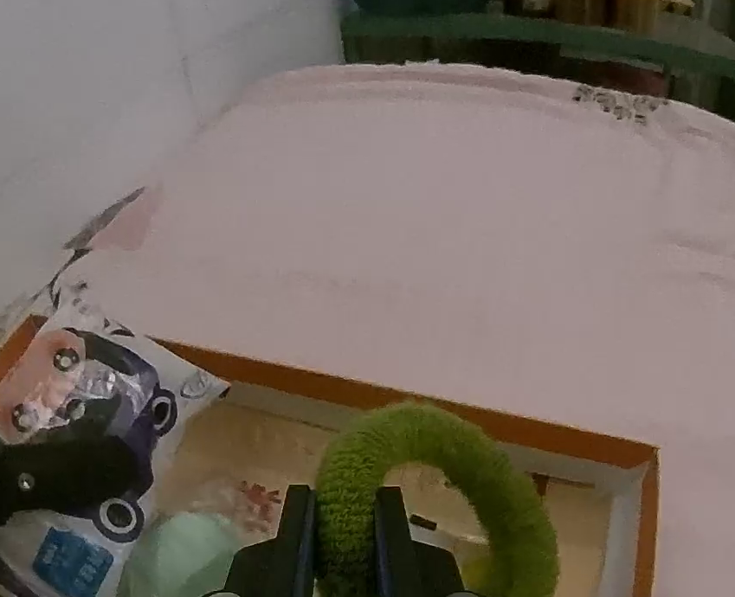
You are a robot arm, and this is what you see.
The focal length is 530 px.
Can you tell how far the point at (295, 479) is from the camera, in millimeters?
197 millimeters

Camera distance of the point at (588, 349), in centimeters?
24.2 centimeters

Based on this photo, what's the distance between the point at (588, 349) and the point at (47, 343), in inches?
9.0 inches

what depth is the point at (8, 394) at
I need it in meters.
0.134 meters

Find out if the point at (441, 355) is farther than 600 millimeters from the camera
No

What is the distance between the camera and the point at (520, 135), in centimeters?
41.3 centimeters

